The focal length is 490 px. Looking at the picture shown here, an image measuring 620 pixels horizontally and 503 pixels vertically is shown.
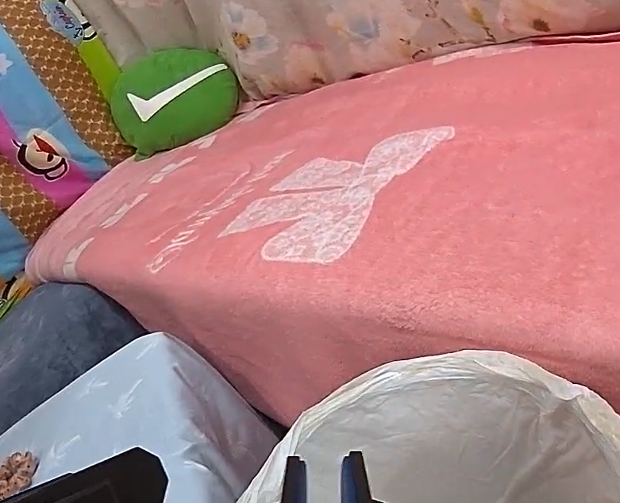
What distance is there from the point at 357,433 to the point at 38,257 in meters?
1.025

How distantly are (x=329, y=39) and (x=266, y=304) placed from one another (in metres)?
0.793

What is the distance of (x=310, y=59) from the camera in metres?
1.127

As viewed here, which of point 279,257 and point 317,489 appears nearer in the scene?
point 317,489

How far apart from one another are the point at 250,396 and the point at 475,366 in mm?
377

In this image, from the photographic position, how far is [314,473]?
31.4 cm

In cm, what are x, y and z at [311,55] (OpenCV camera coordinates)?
(0.2, -47.3, 111.5)

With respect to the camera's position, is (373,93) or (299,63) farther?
(299,63)

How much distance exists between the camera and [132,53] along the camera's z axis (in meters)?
1.296

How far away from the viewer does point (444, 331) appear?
12.90 inches

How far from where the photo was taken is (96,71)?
1237mm

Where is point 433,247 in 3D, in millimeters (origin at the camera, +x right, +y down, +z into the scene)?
(99, -5, 389)

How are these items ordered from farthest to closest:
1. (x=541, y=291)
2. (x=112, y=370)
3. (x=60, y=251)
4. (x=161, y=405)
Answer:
(x=60, y=251) > (x=112, y=370) > (x=161, y=405) > (x=541, y=291)

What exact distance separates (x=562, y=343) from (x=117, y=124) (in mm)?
1306

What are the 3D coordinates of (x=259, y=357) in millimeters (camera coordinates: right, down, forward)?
(-55, 114, 524)

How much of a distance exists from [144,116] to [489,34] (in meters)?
0.878

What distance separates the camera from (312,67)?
1141 millimetres

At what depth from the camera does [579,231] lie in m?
0.326

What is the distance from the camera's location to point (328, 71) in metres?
1.134

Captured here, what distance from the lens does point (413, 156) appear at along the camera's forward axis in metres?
0.550

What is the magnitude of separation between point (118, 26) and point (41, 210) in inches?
22.17

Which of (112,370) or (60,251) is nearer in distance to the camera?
(112,370)

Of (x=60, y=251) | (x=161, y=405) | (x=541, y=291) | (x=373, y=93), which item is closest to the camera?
(x=541, y=291)
